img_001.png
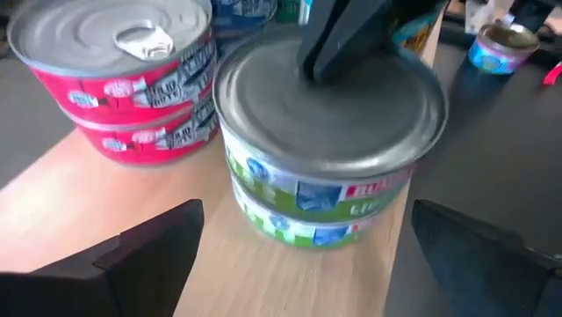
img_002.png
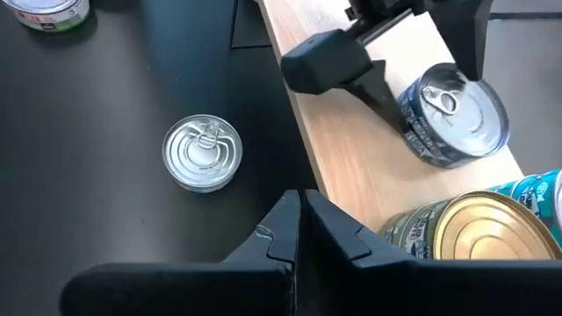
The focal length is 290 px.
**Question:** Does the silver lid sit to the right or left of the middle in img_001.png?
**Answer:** left

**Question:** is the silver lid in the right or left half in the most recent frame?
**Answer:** right

